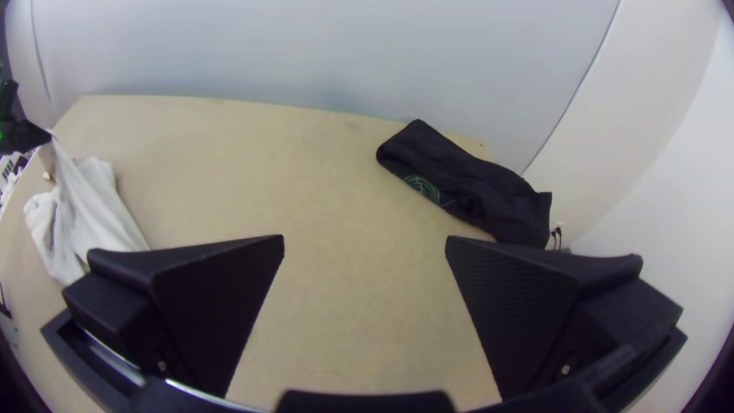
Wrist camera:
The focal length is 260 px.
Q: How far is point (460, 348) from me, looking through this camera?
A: about 11.2in
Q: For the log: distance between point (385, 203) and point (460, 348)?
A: about 9.3in
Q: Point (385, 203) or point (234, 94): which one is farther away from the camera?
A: point (234, 94)
